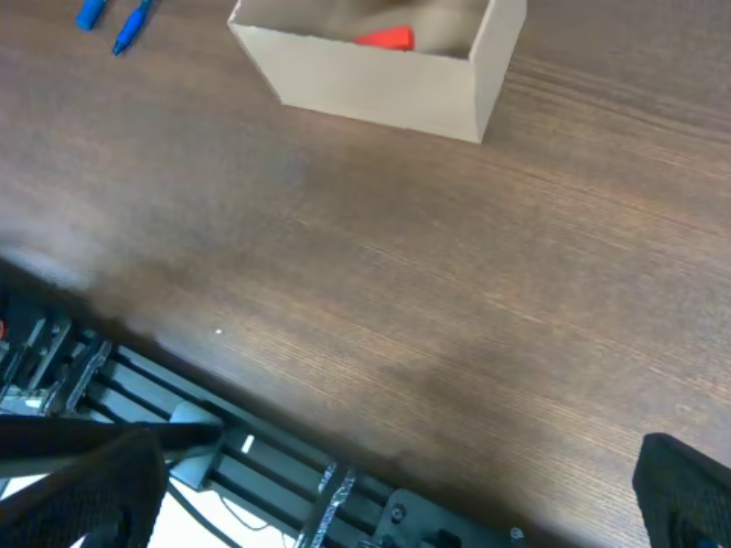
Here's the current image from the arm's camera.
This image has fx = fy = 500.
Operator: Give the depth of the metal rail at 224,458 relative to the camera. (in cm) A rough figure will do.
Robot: about 37 centimetres
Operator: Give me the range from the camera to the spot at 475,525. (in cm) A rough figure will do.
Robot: about 30 centimetres
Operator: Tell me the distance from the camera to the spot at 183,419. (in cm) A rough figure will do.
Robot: about 38 centimetres
